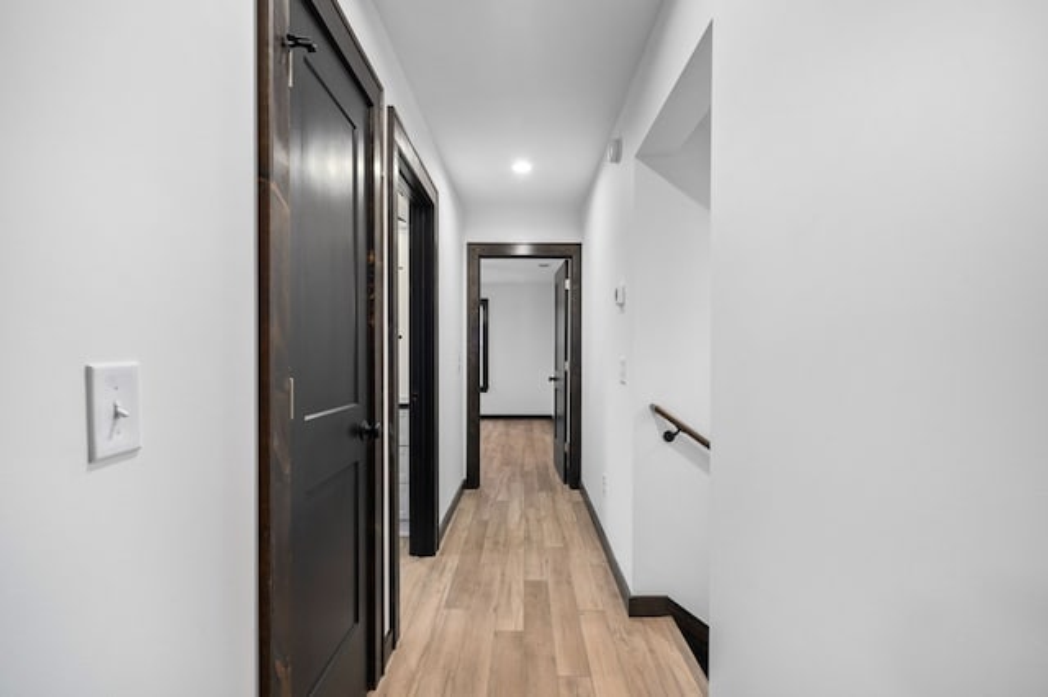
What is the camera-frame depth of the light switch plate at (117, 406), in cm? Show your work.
Edges: (111, 362), (113, 458)
Real span across the view ≈ 12.3 cm
Span in the image = √((113 − 111)² + (458 − 362)²) = 96 px
Focal length ≈ 590 px
Depth = focal length × real span ÷ span in the image = 590 × 12.3 ÷ 96 = 75.6 cm
